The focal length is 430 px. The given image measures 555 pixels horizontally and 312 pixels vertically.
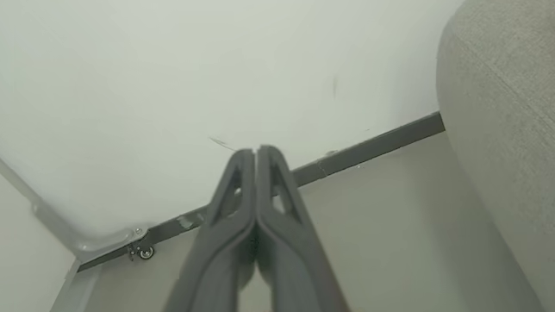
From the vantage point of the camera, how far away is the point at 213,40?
82.6cm

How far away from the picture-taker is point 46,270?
0.974 m

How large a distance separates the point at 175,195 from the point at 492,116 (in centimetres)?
78.8

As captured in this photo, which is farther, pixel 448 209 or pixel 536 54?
pixel 448 209

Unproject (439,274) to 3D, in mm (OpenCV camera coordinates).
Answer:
(249, 184, 680)

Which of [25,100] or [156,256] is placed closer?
[25,100]

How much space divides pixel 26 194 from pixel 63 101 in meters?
0.301

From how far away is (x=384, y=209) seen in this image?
0.838 meters

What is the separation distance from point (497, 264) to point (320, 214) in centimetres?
34.8

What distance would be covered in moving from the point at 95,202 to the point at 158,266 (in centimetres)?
23.6

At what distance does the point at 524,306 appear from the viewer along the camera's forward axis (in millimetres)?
587

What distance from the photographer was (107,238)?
108.8 cm

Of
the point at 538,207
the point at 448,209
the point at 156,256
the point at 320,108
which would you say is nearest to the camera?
the point at 538,207

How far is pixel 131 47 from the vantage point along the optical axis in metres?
0.837

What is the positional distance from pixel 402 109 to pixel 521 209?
0.548m

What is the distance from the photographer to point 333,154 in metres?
0.968

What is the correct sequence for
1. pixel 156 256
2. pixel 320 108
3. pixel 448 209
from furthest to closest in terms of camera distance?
1. pixel 156 256
2. pixel 320 108
3. pixel 448 209

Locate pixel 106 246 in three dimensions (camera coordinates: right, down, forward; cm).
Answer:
(-44.7, 23.3, 106.6)

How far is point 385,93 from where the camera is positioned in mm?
884

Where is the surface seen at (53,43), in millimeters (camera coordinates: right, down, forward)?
(-454, -230, 834)

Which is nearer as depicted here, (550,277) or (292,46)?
(550,277)

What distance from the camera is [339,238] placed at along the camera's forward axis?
0.827 meters

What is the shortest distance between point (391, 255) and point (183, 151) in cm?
50.5
